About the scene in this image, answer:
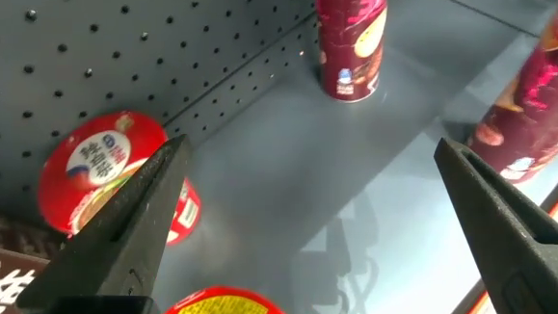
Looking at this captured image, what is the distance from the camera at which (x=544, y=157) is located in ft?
0.807

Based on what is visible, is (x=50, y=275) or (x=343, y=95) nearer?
(x=50, y=275)

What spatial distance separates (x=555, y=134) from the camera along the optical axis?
22.1 centimetres

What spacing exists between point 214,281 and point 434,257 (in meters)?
0.192

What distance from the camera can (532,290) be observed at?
0.236ft

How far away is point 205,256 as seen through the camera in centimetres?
29.8

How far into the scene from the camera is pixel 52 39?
8.34 inches

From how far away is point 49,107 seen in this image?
0.235 m

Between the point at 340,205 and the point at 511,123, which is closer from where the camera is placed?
the point at 511,123

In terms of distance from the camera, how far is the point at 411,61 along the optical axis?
37.5cm

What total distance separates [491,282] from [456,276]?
0.200 metres

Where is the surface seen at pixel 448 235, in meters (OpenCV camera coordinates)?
(0.147, 0.068, 0.274)

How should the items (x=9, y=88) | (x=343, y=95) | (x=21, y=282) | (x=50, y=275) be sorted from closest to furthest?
(x=50, y=275) → (x=9, y=88) → (x=21, y=282) → (x=343, y=95)

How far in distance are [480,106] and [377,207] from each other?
16.0cm

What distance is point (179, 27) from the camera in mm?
264

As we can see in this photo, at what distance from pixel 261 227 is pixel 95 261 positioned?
236 millimetres

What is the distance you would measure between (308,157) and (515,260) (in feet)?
0.843

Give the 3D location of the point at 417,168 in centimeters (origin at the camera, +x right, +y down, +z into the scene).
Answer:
(13.4, 1.1, 30.9)

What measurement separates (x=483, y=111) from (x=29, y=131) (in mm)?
404

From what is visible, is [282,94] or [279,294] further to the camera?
[282,94]

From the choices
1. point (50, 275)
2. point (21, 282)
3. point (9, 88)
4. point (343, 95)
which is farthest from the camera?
point (343, 95)

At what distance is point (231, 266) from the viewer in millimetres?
290

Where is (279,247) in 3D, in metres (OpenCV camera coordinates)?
(0.001, 0.082, 0.292)
